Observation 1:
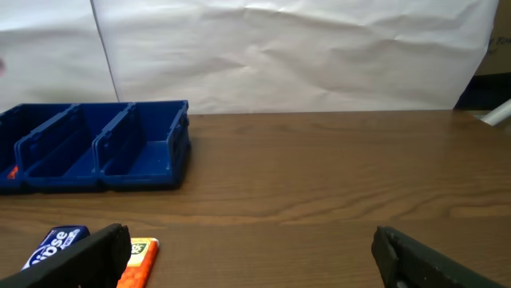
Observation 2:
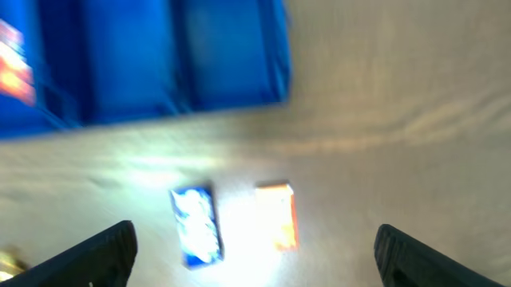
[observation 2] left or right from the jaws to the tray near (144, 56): Left.
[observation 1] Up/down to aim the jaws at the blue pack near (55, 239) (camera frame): Down.
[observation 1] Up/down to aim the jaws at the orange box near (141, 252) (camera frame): Down.
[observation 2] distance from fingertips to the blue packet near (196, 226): 19 centimetres.
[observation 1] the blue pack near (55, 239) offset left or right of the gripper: Left 20 centimetres.
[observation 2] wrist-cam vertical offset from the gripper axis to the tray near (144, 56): Up 4 centimetres.
